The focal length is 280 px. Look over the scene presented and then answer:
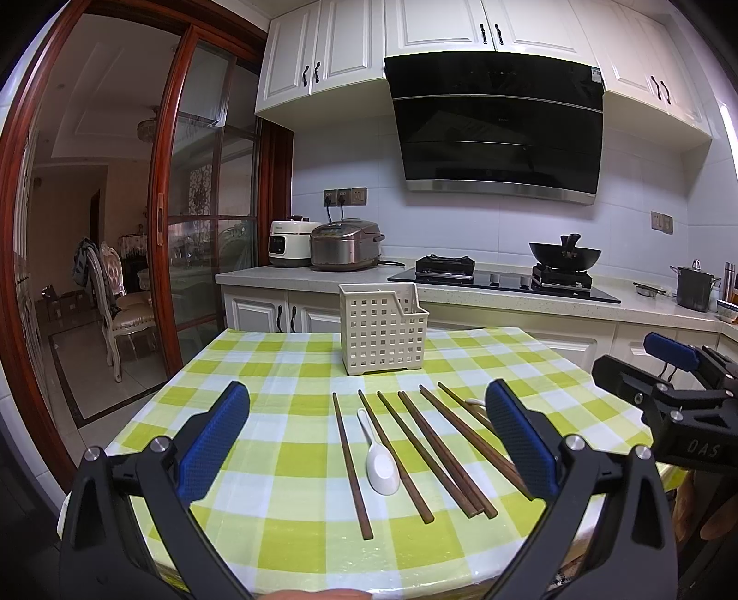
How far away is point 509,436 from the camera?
0.086 m

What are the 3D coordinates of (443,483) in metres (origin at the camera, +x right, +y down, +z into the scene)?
(0.077, 0.187, 0.242)

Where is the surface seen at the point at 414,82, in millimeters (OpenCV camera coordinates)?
(183, -874, 894)

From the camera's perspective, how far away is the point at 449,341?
0.654 m

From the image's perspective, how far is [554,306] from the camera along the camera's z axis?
2.196ft

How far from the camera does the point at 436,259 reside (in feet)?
3.396

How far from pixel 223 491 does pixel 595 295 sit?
1059 millimetres

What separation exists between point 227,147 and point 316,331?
1108mm

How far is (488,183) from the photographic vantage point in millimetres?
1100

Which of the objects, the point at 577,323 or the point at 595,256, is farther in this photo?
the point at 595,256

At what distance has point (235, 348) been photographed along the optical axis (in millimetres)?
583

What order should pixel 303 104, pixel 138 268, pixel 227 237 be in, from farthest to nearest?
1. pixel 138 268
2. pixel 227 237
3. pixel 303 104

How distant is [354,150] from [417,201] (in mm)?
459

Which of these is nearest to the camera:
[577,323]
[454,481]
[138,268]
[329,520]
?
[329,520]

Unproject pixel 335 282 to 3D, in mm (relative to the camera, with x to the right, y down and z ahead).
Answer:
(-108, -56, 911)

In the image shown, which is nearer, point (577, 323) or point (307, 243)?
point (577, 323)

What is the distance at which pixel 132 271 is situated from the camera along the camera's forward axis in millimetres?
2697

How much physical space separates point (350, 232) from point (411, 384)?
79.1 centimetres

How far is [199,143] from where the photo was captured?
1.049 meters

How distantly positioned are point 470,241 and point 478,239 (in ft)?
0.137

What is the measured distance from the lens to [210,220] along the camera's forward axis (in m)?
1.233

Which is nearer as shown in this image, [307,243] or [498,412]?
[498,412]

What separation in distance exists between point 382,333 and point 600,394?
16.66 inches
